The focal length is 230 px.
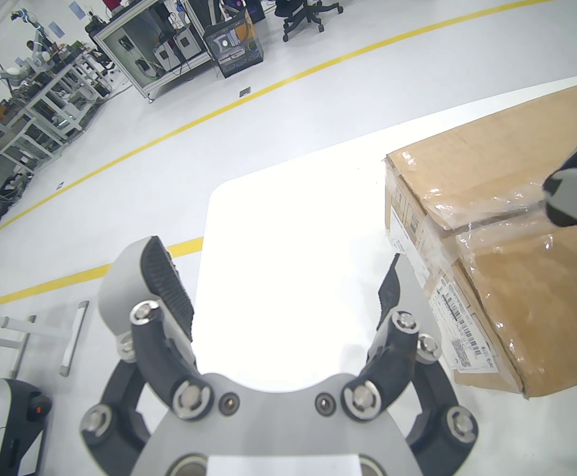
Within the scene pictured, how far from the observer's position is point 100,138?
2.92m

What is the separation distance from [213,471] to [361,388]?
44mm

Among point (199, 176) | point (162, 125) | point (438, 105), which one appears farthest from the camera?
point (162, 125)

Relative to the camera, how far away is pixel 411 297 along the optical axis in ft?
0.31

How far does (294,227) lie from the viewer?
45.8 cm

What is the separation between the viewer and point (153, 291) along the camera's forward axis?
0.298ft

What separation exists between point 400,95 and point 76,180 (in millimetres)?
3422

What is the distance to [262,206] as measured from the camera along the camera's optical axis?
514 millimetres

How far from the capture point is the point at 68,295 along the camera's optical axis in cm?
153.2

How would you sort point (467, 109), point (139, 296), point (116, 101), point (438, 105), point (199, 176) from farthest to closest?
1. point (116, 101)
2. point (199, 176)
3. point (438, 105)
4. point (467, 109)
5. point (139, 296)

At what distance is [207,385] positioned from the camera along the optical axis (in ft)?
0.20

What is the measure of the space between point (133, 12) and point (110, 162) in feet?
5.27

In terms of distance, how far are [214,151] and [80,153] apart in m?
2.62

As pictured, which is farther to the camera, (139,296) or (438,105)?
(438,105)

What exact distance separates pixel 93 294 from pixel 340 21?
10.788 feet

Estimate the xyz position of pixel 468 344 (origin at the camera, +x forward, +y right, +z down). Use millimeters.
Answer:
(203, 168, 99)

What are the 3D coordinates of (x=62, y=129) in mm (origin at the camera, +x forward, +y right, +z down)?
(3366, -3692, -1794)

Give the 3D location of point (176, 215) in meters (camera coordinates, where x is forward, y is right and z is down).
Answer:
(1.572, -0.792, -0.162)

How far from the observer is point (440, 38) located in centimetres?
160.6

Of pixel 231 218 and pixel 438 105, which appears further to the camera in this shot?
pixel 438 105

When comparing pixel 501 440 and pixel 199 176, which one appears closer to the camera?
pixel 501 440

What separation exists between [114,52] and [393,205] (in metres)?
3.74

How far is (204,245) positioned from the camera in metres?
0.52
